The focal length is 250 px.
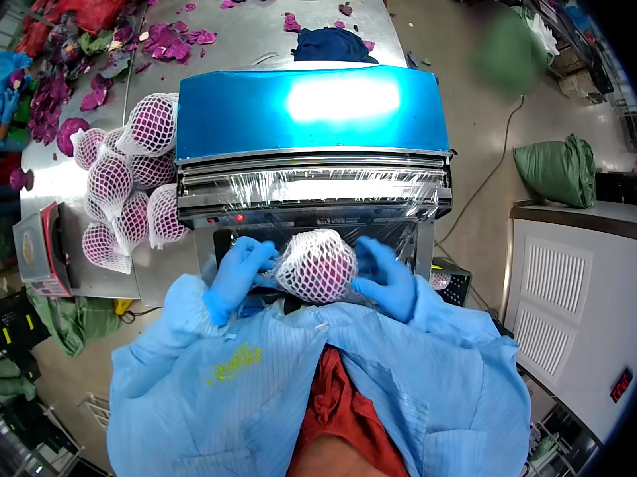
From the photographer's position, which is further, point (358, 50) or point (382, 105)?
point (358, 50)

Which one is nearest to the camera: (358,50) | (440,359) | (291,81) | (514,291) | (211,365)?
(440,359)

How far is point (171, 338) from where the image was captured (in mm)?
272

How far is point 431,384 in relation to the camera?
0.19 metres

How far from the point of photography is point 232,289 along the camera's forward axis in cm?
30.3

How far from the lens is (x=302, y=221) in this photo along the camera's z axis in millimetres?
426

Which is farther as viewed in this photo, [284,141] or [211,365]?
[284,141]

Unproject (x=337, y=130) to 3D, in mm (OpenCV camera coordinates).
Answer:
(34, -176, 371)

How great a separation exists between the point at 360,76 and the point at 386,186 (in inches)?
8.00

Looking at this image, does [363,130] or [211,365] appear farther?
[363,130]

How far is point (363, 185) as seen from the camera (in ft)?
1.25

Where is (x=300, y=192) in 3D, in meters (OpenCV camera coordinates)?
(-0.027, -0.071, 0.372)

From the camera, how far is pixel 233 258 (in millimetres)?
333

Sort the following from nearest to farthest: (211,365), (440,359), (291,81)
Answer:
(440,359), (211,365), (291,81)

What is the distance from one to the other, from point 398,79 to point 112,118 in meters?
0.73

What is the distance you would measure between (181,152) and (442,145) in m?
0.46

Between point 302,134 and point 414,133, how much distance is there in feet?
0.64

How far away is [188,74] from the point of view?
1.521 ft

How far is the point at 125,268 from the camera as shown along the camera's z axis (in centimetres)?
46.8

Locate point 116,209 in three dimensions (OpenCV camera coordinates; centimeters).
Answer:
(-42.2, -6.5, 38.3)

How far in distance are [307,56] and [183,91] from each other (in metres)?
0.30

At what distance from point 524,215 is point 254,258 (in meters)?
1.81

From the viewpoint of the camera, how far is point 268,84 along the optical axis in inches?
13.73
